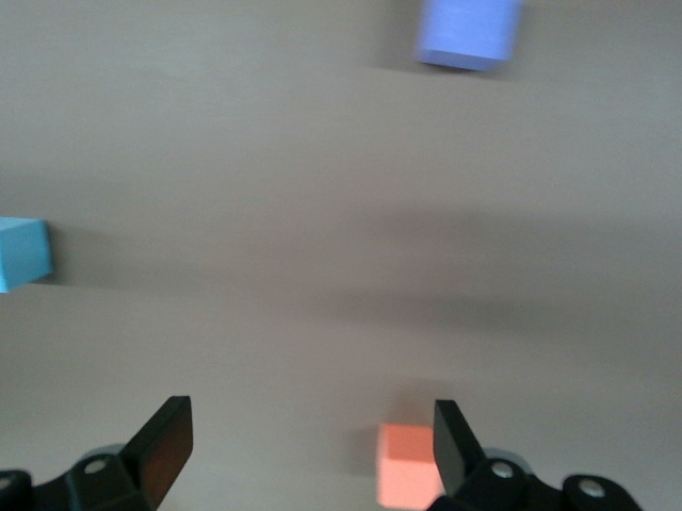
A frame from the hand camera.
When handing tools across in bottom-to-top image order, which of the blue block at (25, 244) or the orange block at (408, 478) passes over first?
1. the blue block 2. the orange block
2
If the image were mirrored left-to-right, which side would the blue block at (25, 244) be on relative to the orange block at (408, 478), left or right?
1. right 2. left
1
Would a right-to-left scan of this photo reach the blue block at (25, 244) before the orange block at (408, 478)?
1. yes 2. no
2
